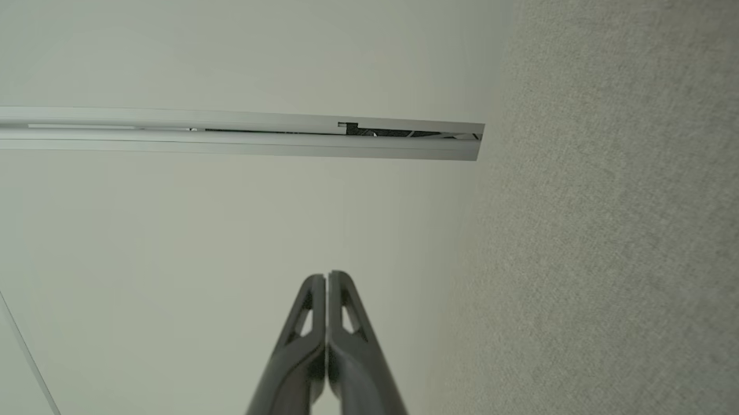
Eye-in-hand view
Is the spot at 729,16 at less than 30cm from the camera? -> Yes.
Is the spot at 540,194 at less than 58cm from the camera? -> Yes.
Is the spot at 64,38 at less than 30cm from the camera? -> No.
Is the spot at 476,300 at less than 60cm from the camera? -> Yes.
Is the spot at 654,103 at less than 50cm from the camera? -> Yes.
